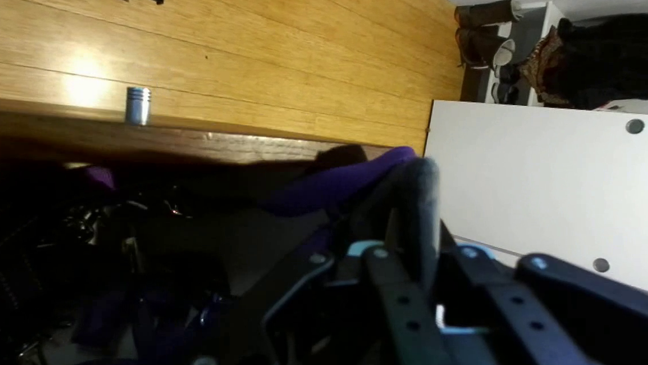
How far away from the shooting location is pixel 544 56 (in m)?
2.245

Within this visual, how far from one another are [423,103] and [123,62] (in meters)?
1.571

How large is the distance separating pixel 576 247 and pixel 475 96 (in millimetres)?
1082

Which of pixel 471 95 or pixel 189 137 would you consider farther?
pixel 471 95

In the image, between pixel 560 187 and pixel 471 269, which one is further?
pixel 560 187

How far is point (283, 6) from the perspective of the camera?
4.529 feet

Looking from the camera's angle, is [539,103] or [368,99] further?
[539,103]

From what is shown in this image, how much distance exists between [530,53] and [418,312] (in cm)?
255.5

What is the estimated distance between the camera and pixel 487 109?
220.3 cm

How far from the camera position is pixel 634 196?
5.708ft

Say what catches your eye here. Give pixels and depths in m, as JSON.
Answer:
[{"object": "round metal knob", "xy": [137, 106], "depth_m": 0.218}]

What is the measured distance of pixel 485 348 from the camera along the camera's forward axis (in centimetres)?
8.9

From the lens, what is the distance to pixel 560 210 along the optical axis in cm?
192.0

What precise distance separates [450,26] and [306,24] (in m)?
1.127

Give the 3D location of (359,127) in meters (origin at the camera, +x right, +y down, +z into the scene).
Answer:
(0.158, -0.242, 1.830)

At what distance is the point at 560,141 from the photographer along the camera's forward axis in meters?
1.945

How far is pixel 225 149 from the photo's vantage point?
0.678ft

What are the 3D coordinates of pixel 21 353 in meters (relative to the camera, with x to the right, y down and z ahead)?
(-0.201, 0.114, 0.282)
